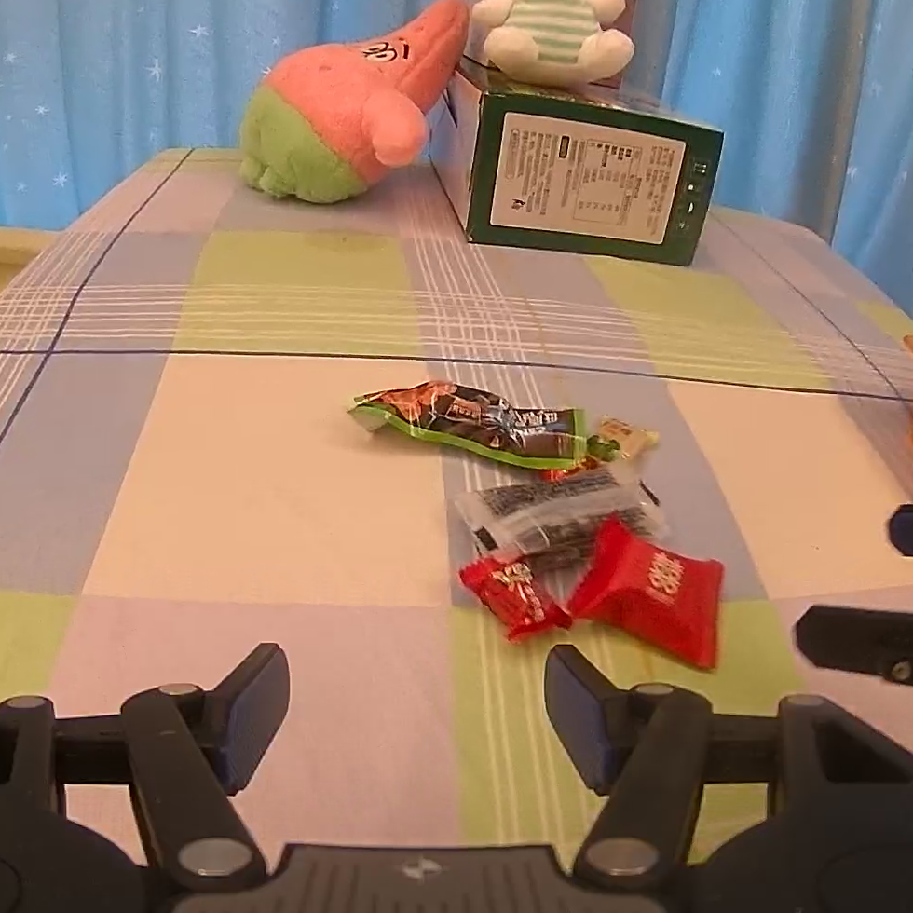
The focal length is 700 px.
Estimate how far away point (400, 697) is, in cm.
23.3
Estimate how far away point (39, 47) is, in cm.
80.8
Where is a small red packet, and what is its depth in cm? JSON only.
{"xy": [636, 587], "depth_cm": 24.7}
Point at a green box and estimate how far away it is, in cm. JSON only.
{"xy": [595, 170], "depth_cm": 48.5}
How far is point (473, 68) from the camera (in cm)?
52.5
